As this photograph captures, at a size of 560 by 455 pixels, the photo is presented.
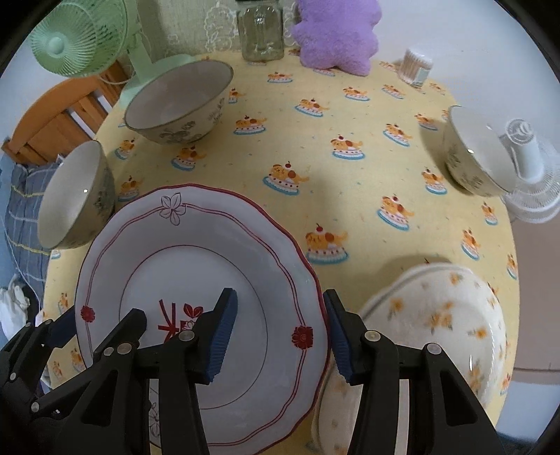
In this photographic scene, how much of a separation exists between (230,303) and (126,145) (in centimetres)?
28.7

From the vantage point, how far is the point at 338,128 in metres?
0.225

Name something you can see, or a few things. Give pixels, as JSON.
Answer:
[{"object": "white fan", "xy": [531, 175]}, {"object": "purple plush toy", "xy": [335, 35]}, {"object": "cotton swab box", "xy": [416, 67]}, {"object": "glass jar", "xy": [260, 30]}, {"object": "smaller bowl", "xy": [472, 153]}]

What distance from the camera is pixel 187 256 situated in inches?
5.50

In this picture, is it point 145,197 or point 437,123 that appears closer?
point 145,197

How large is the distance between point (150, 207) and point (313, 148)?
0.171 metres

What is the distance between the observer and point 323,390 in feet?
0.380

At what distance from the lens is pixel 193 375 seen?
63 millimetres

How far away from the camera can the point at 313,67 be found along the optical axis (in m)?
0.266

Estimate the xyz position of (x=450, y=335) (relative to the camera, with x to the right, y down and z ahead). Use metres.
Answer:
(0.149, 0.083, 0.128)

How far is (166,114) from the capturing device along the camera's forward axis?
20.6 cm

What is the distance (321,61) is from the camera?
0.820 feet

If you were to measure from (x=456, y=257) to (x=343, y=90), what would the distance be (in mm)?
266

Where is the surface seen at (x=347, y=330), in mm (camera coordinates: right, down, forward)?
(29, 38, 82)

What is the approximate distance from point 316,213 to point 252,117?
148 mm

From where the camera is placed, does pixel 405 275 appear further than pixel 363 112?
No

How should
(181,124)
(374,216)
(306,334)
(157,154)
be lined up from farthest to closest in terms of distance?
1. (157,154)
2. (374,216)
3. (181,124)
4. (306,334)

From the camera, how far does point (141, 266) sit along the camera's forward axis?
0.456 ft
